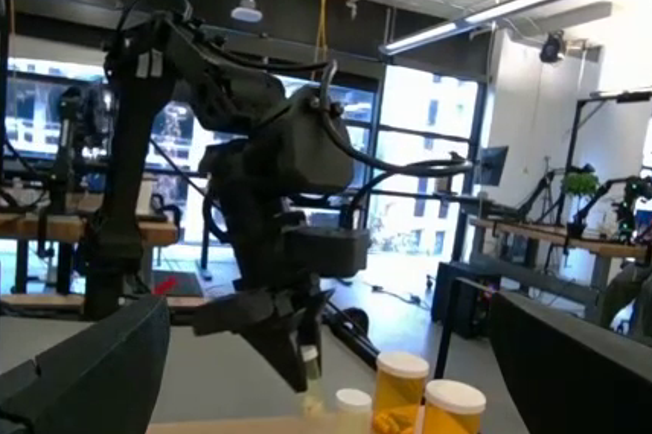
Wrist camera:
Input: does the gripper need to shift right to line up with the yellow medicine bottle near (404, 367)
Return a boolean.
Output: True
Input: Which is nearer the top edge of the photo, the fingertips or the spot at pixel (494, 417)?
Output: The fingertips
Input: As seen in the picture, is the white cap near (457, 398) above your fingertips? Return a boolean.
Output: False
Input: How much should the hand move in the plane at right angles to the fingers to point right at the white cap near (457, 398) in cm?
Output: right: 11.7, down: 20.0
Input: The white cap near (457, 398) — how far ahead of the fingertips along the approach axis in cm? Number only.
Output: 22.6
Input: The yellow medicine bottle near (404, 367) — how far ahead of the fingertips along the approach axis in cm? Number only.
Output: 26.9
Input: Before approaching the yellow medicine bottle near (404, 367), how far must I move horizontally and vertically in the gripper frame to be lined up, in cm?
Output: right: 8.4, down: 20.1
